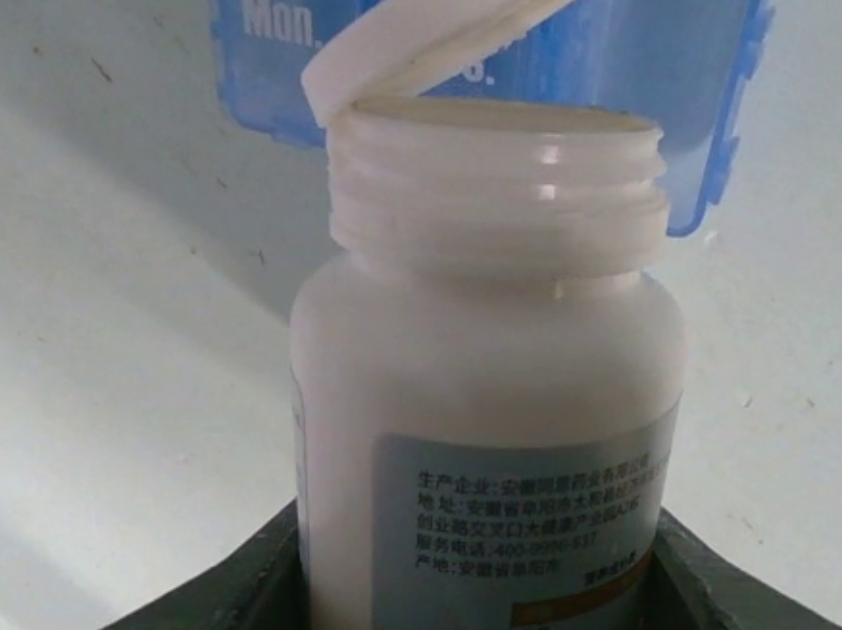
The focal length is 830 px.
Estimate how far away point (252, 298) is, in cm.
19.9
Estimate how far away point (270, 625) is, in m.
0.100
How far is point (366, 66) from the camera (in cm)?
8.8
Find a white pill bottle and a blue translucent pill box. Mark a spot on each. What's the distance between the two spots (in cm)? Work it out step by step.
White pill bottle: at (493, 348), depth ≈ 8.5 cm
Blue translucent pill box: at (644, 50), depth ≈ 12.9 cm
Gap across the image ≈ 5.5 cm
Depth gap = 12.9 − 8.5 = 4.4 cm
Distance = √(gap across the image² + depth gap²) = √(5.5² + 4.4²) = 7.0 cm
